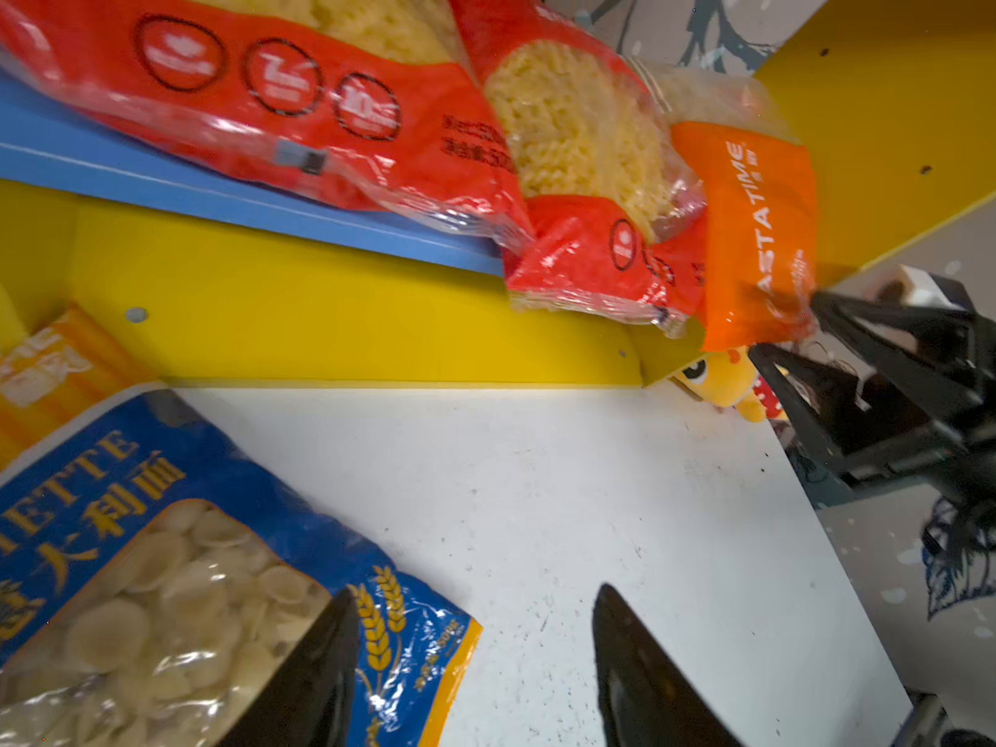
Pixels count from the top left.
Input: Please estimate the fingertips' distance from the navy-gold spaghetti pack.
Output: 14.7 cm
Input: How far forward must the end effector still travel before its fingertips come level with the red pasta bag located at <324, 99>?
Output: 8.8 cm
Input: Is the red pasta bag located at <324, 99> positioned to the left or right of the gripper in this frame?
Output: left
